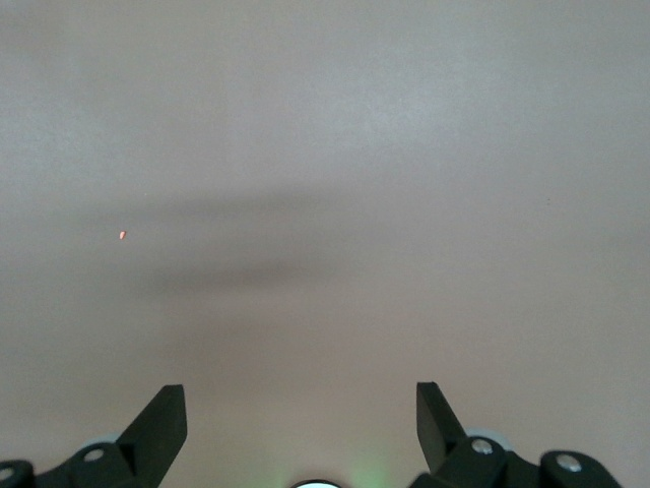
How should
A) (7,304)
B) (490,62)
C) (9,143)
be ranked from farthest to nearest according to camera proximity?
(7,304) > (9,143) > (490,62)

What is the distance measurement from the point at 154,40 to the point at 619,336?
2.777 feet

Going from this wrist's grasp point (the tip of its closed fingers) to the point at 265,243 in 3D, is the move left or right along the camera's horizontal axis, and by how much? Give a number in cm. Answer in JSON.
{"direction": "left", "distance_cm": 8.5}

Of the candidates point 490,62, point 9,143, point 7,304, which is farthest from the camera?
point 7,304

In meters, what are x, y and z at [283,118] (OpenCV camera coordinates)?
(-0.063, -0.184, 0.567)

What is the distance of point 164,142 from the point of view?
577mm

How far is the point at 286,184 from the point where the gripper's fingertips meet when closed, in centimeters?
45.4

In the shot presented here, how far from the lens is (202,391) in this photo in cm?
67.2

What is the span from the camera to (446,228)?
1.973ft

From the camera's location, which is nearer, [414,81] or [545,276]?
[414,81]

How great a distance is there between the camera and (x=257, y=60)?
54.9 centimetres

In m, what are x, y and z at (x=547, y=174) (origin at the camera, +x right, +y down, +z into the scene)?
(0.328, -0.106, 0.580)

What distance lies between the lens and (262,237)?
609 mm

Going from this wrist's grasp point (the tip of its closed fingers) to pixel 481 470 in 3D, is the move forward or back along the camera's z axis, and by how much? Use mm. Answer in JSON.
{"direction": "back", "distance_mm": 69}

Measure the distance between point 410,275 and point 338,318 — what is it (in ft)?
0.443

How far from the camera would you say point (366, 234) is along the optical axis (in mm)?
605

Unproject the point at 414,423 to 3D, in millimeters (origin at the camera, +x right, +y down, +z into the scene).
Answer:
(152, 309, 680)

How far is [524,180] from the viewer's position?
1.912 feet

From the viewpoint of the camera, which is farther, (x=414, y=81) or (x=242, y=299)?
(x=242, y=299)

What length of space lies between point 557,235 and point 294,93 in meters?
0.451

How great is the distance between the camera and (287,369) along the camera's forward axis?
660 mm

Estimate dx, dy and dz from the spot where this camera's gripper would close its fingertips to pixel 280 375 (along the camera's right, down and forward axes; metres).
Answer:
(-0.068, 0.160, 0.499)

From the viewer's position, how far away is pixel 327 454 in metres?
0.697

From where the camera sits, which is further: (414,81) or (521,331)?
(521,331)

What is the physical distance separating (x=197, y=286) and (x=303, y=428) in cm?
30.9

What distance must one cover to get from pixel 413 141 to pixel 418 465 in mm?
560

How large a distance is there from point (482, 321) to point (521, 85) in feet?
1.181
